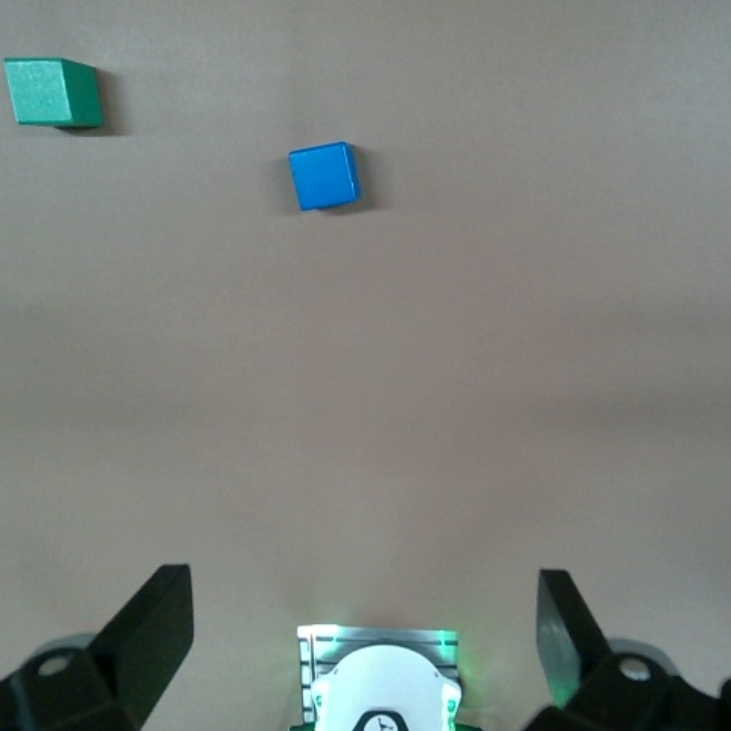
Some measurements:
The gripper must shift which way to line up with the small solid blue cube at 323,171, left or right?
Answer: Left
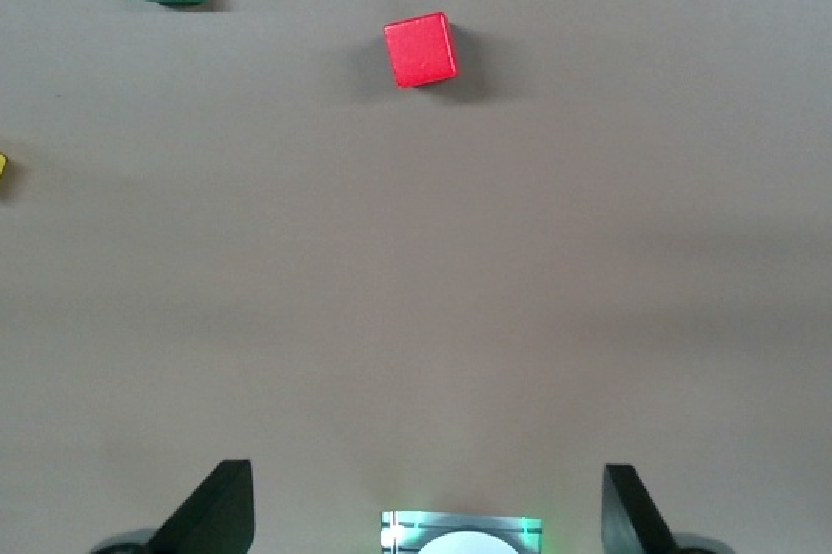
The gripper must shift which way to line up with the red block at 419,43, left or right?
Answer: Left
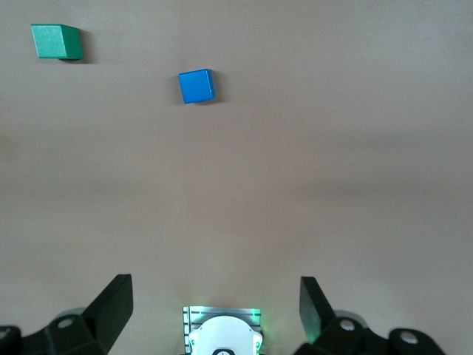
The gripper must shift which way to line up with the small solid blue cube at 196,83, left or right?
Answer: Left
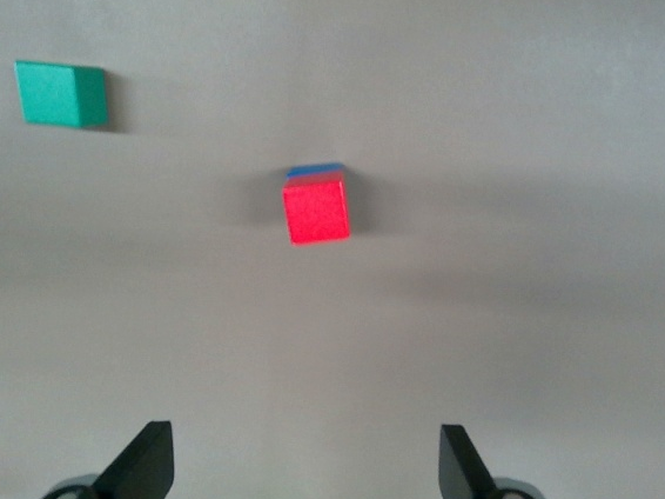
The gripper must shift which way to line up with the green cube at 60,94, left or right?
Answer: Left
